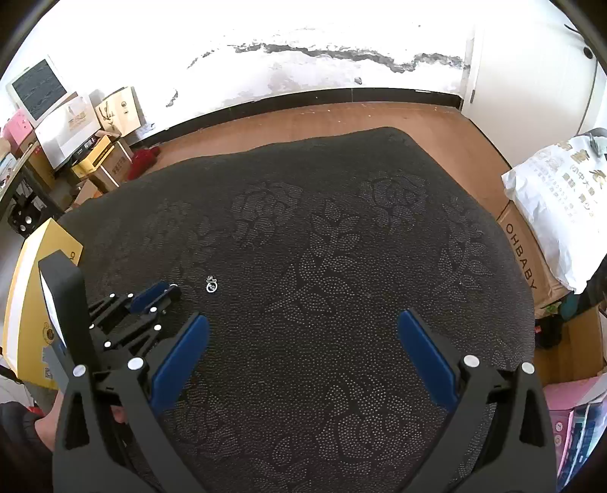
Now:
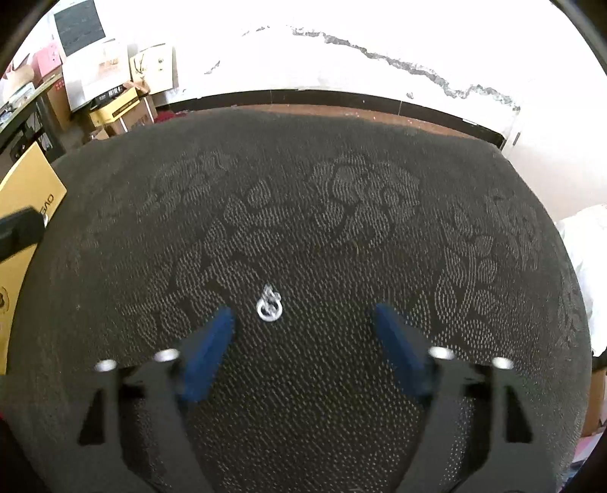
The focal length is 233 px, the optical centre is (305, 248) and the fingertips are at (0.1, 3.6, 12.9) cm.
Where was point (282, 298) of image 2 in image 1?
[217, 280]
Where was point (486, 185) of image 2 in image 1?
[367, 173]
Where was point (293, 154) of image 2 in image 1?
[222, 194]
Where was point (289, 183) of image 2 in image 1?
[219, 215]
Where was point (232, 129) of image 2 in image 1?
[186, 182]
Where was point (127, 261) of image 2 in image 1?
[141, 281]
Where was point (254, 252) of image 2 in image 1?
[203, 260]
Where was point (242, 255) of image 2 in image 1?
[198, 264]
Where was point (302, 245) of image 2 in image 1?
[225, 251]
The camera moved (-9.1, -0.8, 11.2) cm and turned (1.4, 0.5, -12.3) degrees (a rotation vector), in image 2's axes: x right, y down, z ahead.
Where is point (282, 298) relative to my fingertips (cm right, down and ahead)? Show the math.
Match in image 1: (217, 280)
Lens distortion: too large to triangulate
Depth by eye ~ 12.6 cm
Right of the camera = (x - centre x) * depth / focal length = (282 - 305) * 12.6 / 233 = -1.2 cm
Down from the camera = (y - centre y) * depth / focal length = (298 - 248) * 12.6 / 233 = 2.7 cm
From the fingertips = (right, down, depth) - fingertips = (-1.2, 2.7, 12.6) - (0.1, 3.6, 12.9) = (-1.3, -0.9, -0.3) cm
Is that point where the fingertips would close? yes
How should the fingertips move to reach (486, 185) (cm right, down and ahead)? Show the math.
Match in image 1: (367, 173)
Lens distortion: too large to triangulate
Depth by eye ~ 18.4 cm
Right of the camera ~ 19.2 cm
Down from the camera ~ -6.7 cm
From the fingertips = (right, down, depth) - fingertips = (19.2, -6.7, 18.4) - (0.1, 3.6, 12.9) = (19.1, -10.3, 5.5) cm
Is that point where the fingertips would close? no
